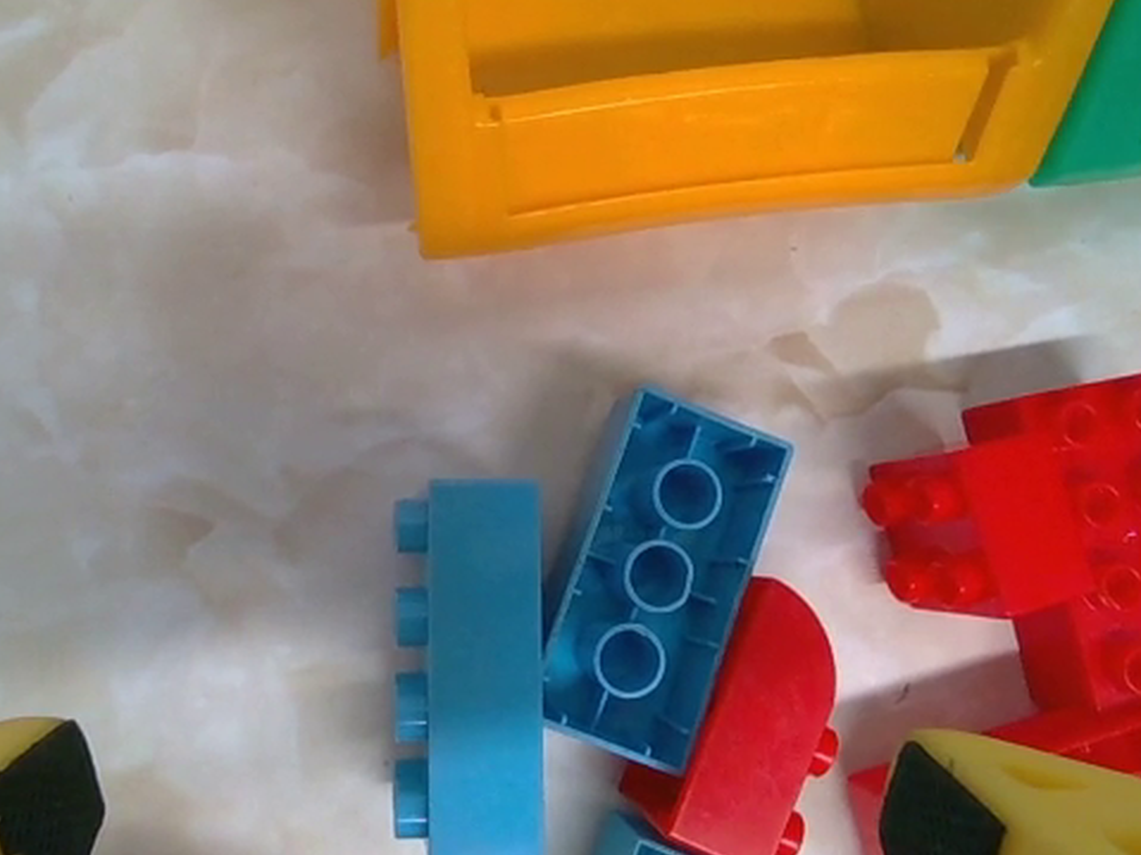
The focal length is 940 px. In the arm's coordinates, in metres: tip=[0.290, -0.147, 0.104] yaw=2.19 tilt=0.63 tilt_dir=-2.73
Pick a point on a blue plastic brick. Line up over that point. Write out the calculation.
Blue plastic brick: at (484, 672)
Going straight down, the gripper lands at: (431, 697)
Gap right in the picture ≈ 0.009 m
Gap up in the picture ≈ 0.004 m
Picture right, in the arm's axes = (cos(yaw), sin(yaw)) = (cos(2.19), sin(2.19)) = (-0.580, 0.814)
Picture up, in the arm's axes = (-sin(yaw), cos(yaw)) = (-0.814, -0.580)
Move = gap right * picture right + gap up * picture up = 0.009 * (-0.580, 0.814) + 0.004 * (-0.814, -0.580) = (-0.008, 0.005) m
New position = tip + move = (0.290, -0.147) + (-0.008, 0.005) = (0.282, -0.142) m
Length of the move = sqrt((-0.008)^2 + 0.005^2) = 0.009 m
Already lined up (within 0.02 m)? 0.009 < 0.02, so yes
